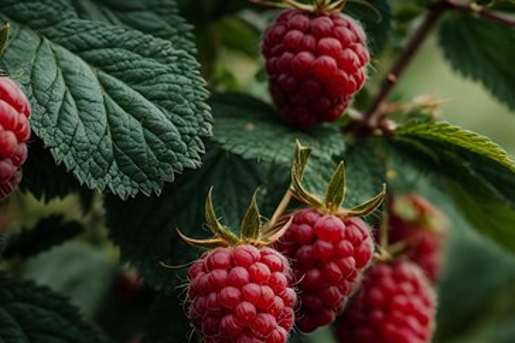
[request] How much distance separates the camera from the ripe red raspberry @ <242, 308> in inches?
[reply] 9.8 in
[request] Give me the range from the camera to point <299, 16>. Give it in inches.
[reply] 10.6 in
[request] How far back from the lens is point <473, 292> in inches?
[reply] 16.6 in
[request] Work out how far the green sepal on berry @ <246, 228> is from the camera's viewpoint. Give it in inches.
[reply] 10.1 in
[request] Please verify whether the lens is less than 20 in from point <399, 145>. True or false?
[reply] true
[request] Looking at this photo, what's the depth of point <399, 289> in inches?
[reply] 12.0 in
